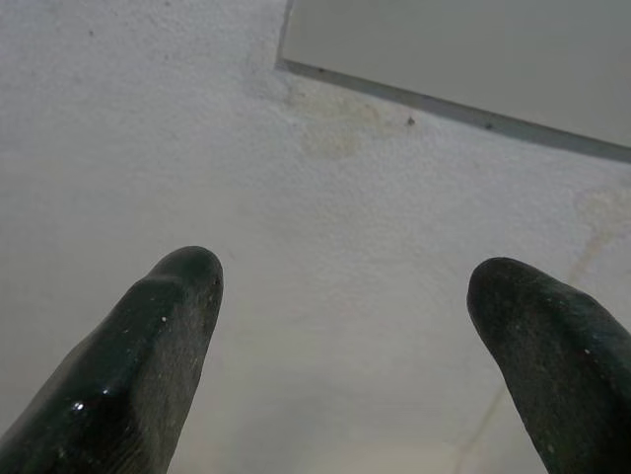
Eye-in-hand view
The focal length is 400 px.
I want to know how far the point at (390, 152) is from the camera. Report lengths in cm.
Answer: ~26.4 centimetres
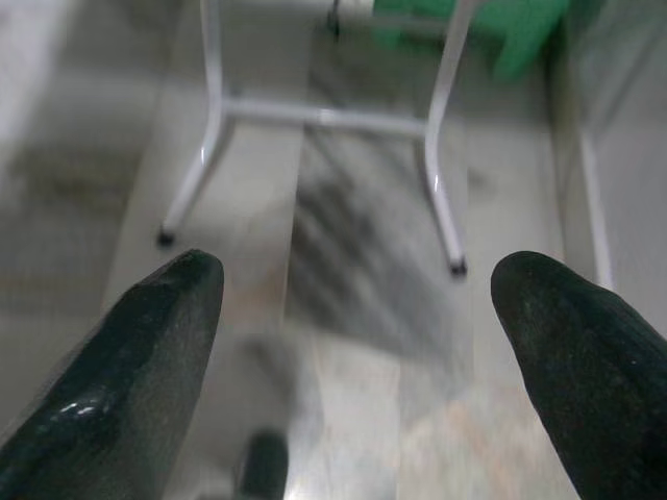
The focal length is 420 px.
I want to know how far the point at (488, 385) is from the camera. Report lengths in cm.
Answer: ~67.7 centimetres
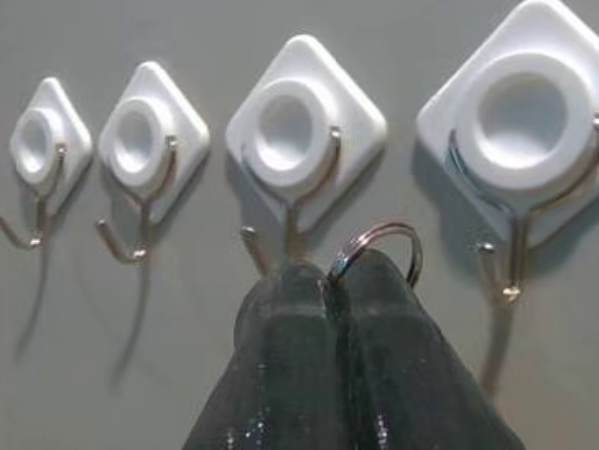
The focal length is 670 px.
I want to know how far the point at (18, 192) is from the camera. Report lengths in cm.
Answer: ~28.2 centimetres
